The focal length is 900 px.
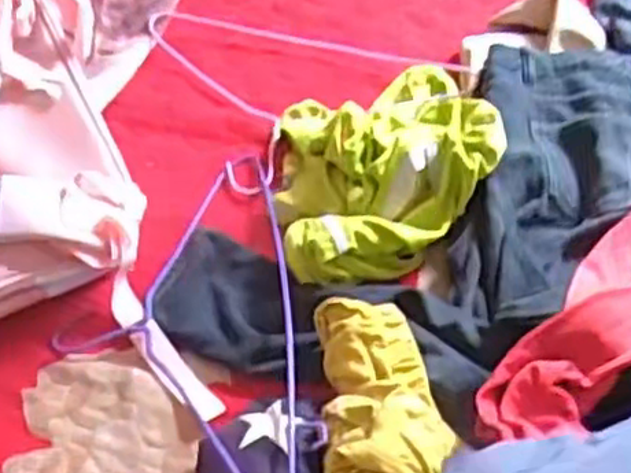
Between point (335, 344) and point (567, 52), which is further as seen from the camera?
point (567, 52)

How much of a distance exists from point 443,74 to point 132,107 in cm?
35.5

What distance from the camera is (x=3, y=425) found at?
0.817 m

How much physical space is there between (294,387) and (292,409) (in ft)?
0.069

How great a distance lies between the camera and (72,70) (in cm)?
89.7

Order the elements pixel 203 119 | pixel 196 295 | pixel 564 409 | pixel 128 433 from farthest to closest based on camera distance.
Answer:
pixel 203 119
pixel 196 295
pixel 128 433
pixel 564 409

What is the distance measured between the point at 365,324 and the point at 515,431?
0.512 ft

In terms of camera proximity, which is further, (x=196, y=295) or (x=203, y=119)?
(x=203, y=119)

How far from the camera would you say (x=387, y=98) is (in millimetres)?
1006

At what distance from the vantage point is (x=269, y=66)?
1.099m

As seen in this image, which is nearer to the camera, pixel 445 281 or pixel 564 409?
pixel 564 409

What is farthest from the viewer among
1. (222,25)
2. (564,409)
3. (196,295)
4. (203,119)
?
(222,25)

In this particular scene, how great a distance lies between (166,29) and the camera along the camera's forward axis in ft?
3.592

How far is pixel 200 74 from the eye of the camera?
3.469 feet

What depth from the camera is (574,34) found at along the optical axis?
3.343ft

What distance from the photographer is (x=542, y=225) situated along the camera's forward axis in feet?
2.836

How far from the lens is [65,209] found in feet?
2.738

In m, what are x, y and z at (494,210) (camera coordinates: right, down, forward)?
(0.175, -0.026, 0.879)

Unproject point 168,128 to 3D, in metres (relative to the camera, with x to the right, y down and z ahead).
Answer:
(-0.161, -0.119, 1.011)

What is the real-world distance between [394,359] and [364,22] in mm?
529

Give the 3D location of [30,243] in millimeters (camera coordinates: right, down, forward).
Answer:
(-257, 7, 836)

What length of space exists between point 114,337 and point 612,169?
0.504 m

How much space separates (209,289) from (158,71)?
0.300m
